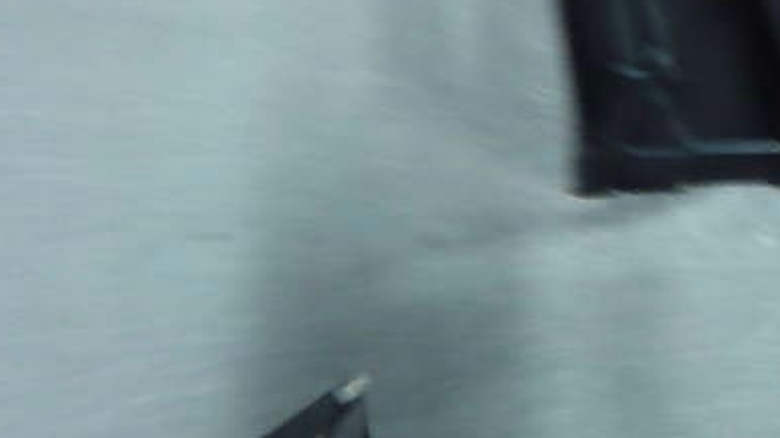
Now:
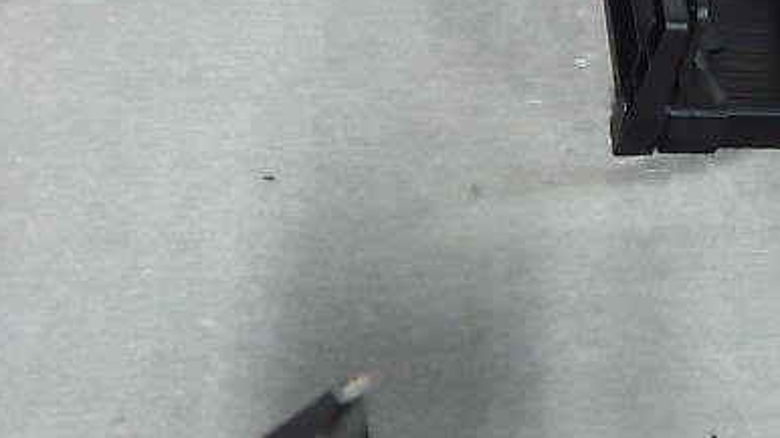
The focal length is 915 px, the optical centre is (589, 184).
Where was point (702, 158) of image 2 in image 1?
[668, 198]
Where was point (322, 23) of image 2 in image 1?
[263, 68]
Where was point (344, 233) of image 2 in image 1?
[292, 297]
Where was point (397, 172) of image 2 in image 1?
[347, 228]
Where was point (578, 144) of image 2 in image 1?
[540, 187]
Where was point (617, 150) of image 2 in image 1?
[580, 192]
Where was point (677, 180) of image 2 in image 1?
[644, 222]
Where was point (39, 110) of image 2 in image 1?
out of view
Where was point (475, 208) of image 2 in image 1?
[431, 263]
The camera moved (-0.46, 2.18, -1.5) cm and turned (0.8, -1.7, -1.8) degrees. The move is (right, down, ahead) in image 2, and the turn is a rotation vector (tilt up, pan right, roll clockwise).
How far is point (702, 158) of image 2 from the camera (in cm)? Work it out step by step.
Same point in image 1: (668, 198)
Lens distortion: small
Without the rotation = (668, 198) rotated by (-0.8, 1.7, 1.8) degrees = (695, 214)
Disparity in y = 214 − 158 = 56 px
Pixels from centre = 214 − 184 = 30 px
Depth = (focal length × move down − pixels from centre × move ahead) / disparity = (915 × 2.18 − 30 × (-1.5)) / 56 = (1994.7 − (-45)) / 56 = 2039.7 / 56 = 36.4 cm
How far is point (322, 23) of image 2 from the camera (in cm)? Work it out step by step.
Same point in image 1: (263, 68)
Lens distortion: small
Without the rotation = (263, 68) rotated by (-0.8, 1.7, 1.8) degrees = (297, 72)
Disparity in y = 72 − 23 = 49 px
Pixels from centre = 72 − 184 = -112 px
Depth = (focal length × move down − pixels from centre × move ahead) / disparity = (915 × 2.18 − (-112) × (-1.5)) / 49 = (1994.7 − 168) / 49 = 1826.7 / 49 = 37.3 cm
